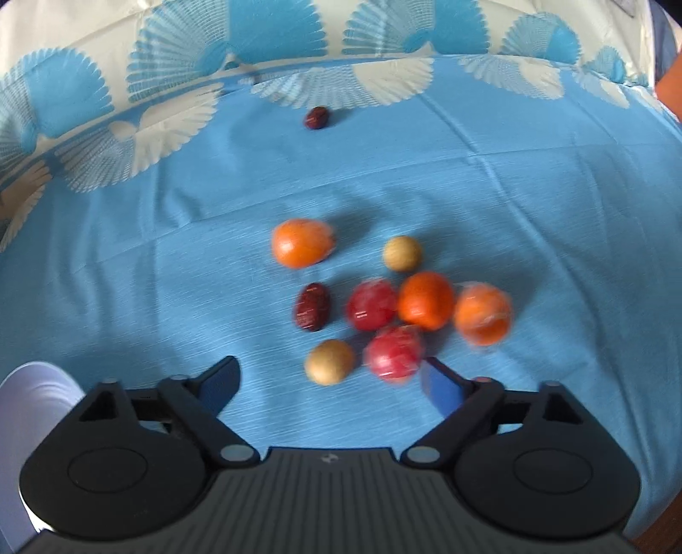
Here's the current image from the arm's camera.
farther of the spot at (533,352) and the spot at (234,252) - the spot at (234,252)
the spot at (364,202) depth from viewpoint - 25 centimetres
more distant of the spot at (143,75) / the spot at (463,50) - the spot at (463,50)
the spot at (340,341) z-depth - 18 centimetres
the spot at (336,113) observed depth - 31 centimetres
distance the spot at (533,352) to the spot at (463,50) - 49 centimetres
